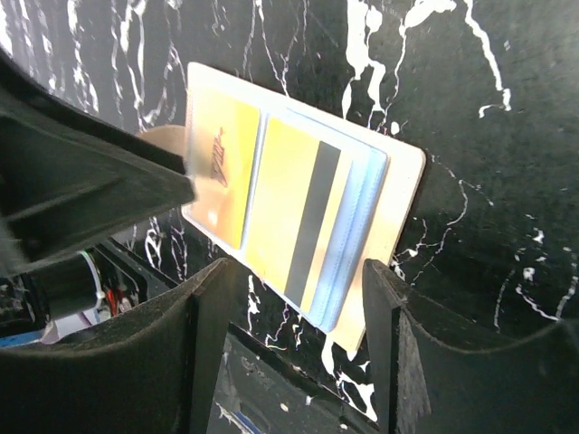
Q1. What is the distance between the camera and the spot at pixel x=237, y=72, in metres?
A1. 0.218m from the camera.

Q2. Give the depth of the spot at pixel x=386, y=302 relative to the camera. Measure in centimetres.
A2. Estimated at 9.7cm.

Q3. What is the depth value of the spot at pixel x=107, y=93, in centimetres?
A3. Roughly 34.7cm from the viewpoint.

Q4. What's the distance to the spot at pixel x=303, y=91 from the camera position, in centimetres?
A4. 18.6cm or so.

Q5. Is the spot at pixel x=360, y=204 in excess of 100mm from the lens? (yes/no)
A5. Yes

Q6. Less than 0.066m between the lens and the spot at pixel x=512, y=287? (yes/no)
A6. No

